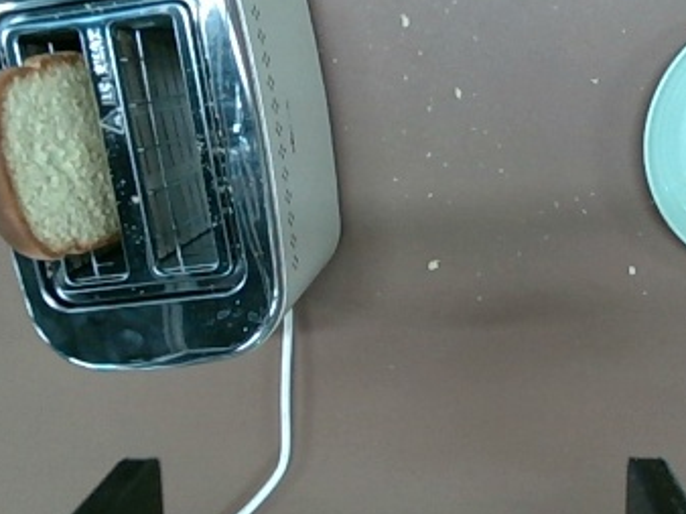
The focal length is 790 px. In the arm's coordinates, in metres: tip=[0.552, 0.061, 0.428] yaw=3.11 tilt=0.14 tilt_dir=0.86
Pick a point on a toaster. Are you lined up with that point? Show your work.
Toaster: pixel (268, 139)
Spot straight below the gripper: (482, 147)
Error right in the picture ≈ -0.107 m
Error up in the picture ≈ 0.034 m
Picture right, in the arm's axes = (cos(yaw), sin(yaw)) = (cos(3.11), sin(3.11)) = (-1.000, 0.032)
Picture up, in the arm's axes = (-sin(yaw), cos(yaw)) = (-0.032, -1.000)
Move = error right × picture right + error up × picture up = -0.107 × (-1.000, 0.032) + 0.034 × (-0.032, -1.000) = (0.106, -0.037) m
New position = tip + move = (0.552, 0.061) + (0.106, -0.037) = (0.658, 0.024) m
Length of the move = √(0.106² + (-0.037)²) = 0.112 m
Lined up (within 0.02 m)? 0.112 ≥ 0.02, so no
